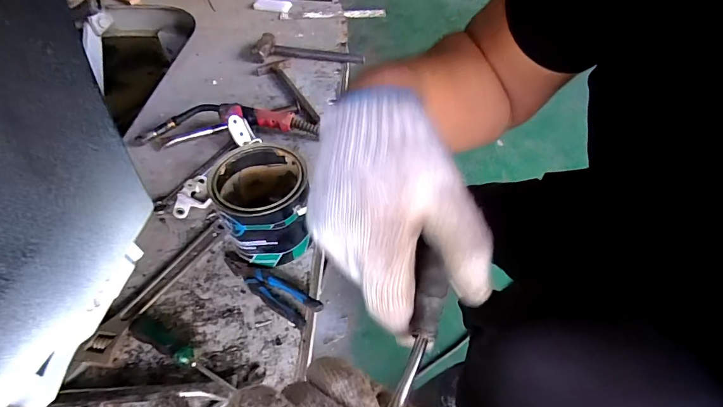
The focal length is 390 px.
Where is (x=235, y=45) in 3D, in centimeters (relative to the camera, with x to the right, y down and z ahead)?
(-37.6, -47.1, 118.0)

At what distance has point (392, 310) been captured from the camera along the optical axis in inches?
8.48

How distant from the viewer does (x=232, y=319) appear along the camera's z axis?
25.14 inches

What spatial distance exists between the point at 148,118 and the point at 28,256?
2.980ft

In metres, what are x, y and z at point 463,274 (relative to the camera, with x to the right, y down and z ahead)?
(0.056, 0.039, 0.216)

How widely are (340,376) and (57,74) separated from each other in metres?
0.192

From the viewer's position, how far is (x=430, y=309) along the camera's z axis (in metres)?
0.218

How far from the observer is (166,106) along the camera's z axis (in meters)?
1.000

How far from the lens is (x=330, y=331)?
1.153 metres

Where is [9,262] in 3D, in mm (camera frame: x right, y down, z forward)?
(-151, 25, 170)

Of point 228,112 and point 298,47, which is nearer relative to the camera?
point 228,112

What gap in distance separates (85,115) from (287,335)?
1.621 feet

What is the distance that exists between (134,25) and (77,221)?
153.4 centimetres

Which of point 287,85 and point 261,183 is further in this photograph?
point 287,85

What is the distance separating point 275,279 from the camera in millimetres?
675

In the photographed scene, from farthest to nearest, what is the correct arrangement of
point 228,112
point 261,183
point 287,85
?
point 287,85 → point 228,112 → point 261,183

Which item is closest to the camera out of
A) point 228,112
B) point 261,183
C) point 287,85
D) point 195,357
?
point 195,357

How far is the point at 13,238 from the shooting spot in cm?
17.0

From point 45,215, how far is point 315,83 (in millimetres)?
945

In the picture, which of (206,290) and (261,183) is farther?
(261,183)

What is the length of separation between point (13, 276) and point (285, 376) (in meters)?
0.468

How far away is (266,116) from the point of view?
0.888 m

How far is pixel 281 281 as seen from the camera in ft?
2.214
